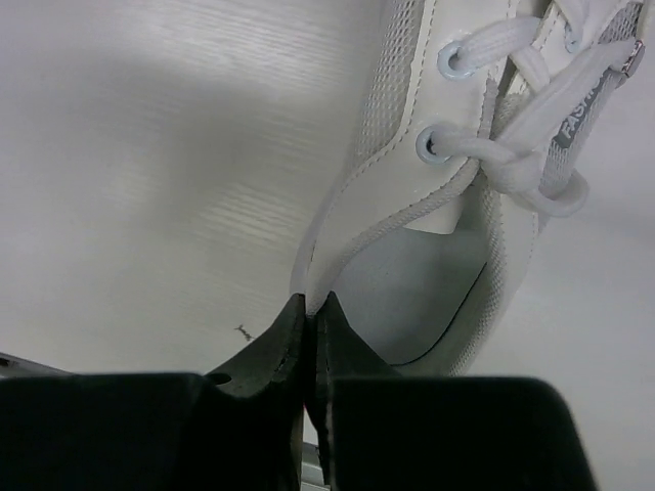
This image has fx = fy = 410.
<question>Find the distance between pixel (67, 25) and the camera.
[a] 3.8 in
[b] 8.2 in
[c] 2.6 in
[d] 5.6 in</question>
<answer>b</answer>
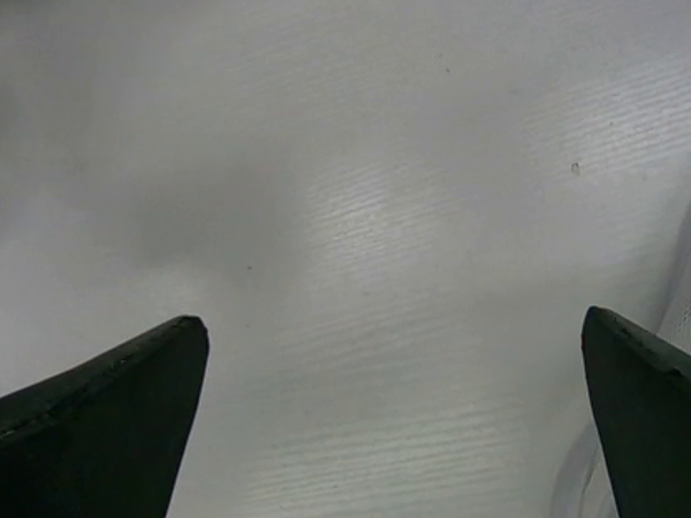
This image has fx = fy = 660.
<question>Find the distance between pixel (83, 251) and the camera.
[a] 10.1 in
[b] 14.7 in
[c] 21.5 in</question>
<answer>b</answer>
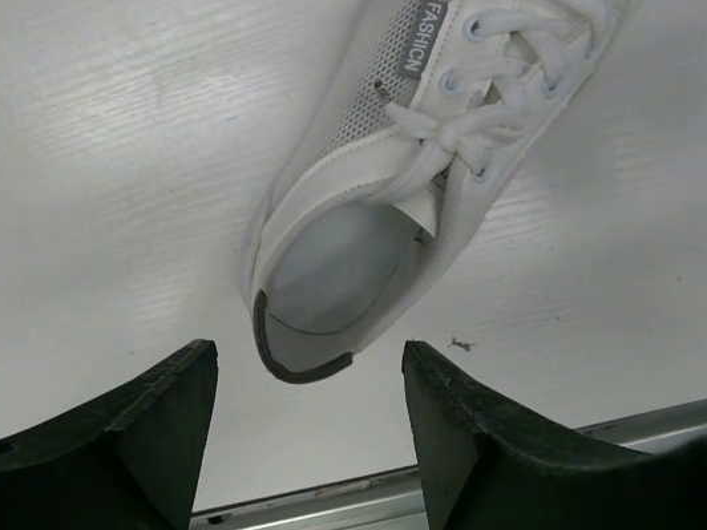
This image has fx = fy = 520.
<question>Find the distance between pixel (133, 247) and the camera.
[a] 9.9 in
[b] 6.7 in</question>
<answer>a</answer>
